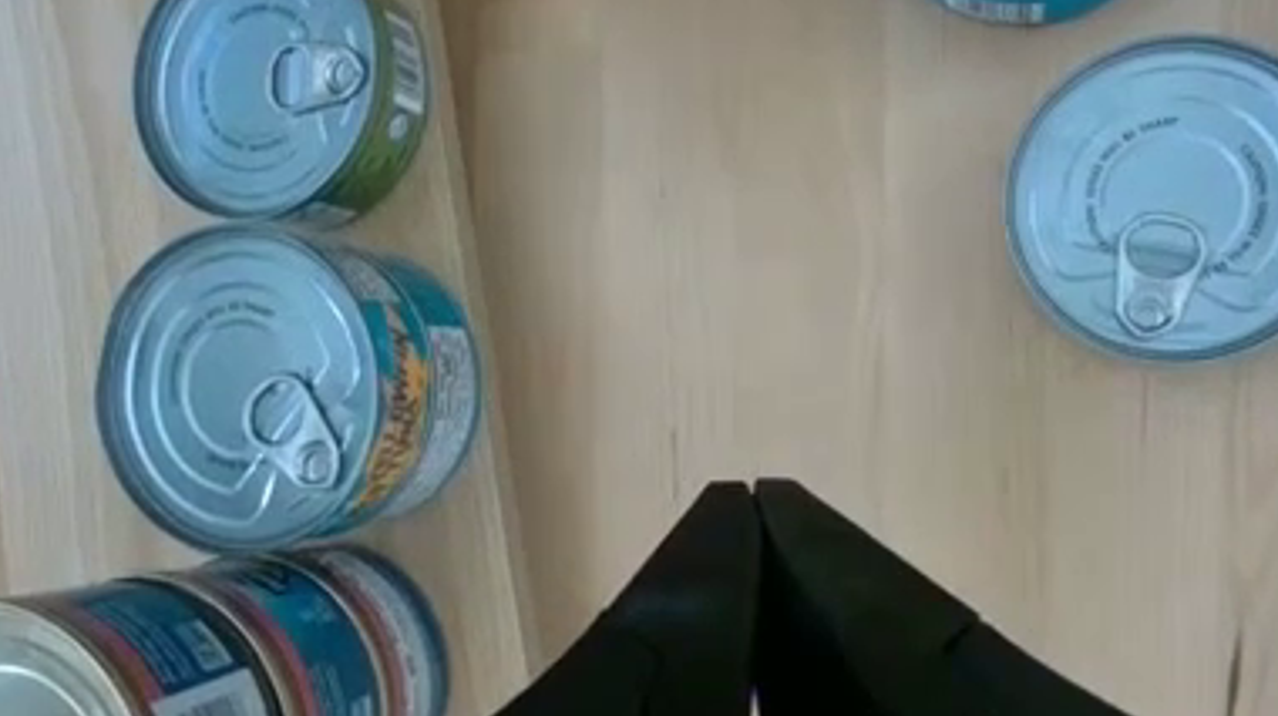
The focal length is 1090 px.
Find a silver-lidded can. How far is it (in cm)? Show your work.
Location: (1185, 166)
Endpoints: (1183, 38), (1183, 361)
Apparent span = 361 − 38 = 323 px
Actual span ≈ 8.5 cm
Depth = focal length × actual span / apparent span = 1090 × 8.5 / 323 = 28.7 cm
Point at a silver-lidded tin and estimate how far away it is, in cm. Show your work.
Location: (280, 341)
Endpoints: (289, 236), (289, 546)
Apparent span = 546 − 236 = 310 px
Actual span ≈ 7.9 cm
Depth = focal length × actual span / apparent span = 1090 × 7.9 / 310 = 27.8 cm
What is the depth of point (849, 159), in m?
0.341
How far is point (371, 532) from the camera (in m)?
0.338
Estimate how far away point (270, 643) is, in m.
0.261
